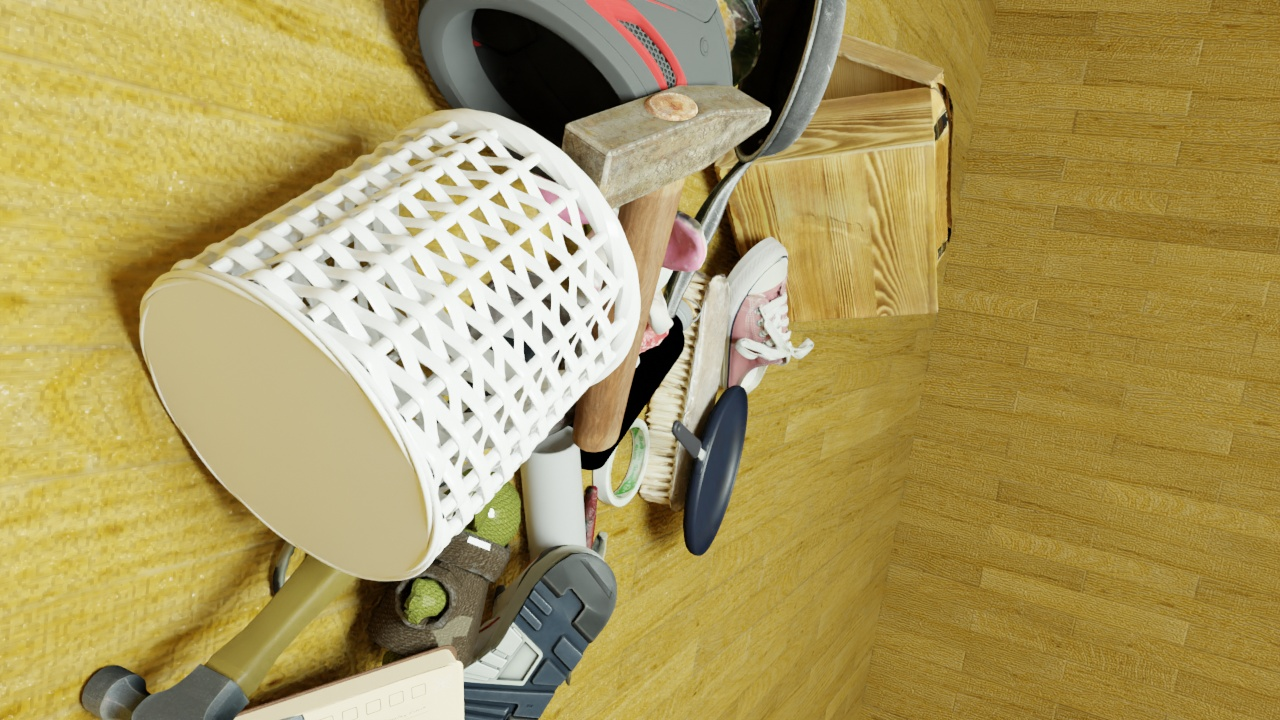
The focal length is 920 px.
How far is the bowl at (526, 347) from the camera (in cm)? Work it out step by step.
Edge pixels: (563, 281), (562, 428)
Actual size parallel to the image plane: about 11.8 cm
Size in the image = sqrt((563 - 562)^2 + (428 - 281)^2) = 147 px
Depth = focal length * actual size / size in the image = 920 * 11.8 / 147 = 73.9 cm
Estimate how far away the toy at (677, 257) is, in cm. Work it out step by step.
Edge pixels: (543, 189), (646, 350)
Actual size parallel to the image plane: about 15.9 cm
Size in the image = sqrt((646 - 543)^2 + (350 - 189)^2) = 191 px
Depth = focal length * actual size / size in the image = 920 * 15.9 / 191 = 76.6 cm
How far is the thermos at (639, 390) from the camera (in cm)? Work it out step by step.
Edge pixels: (689, 309), (585, 469)
Actual size parallel to the image plane: about 18.5 cm
Size in the image = sqrt((689 - 585)^2 + (469 - 309)^2) = 191 px
Depth = focal length * actual size / size in the image = 920 * 18.5 / 191 = 89.1 cm
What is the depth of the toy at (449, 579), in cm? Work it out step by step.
Edge pixels: (372, 641), (520, 504)
Actual size parallel to the image plane: about 14.5 cm
Size in the image = sqrt((520 - 372)^2 + (641 - 504)^2) = 202 px
Depth = focal length * actual size / size in the image = 920 * 14.5 / 202 = 66.0 cm
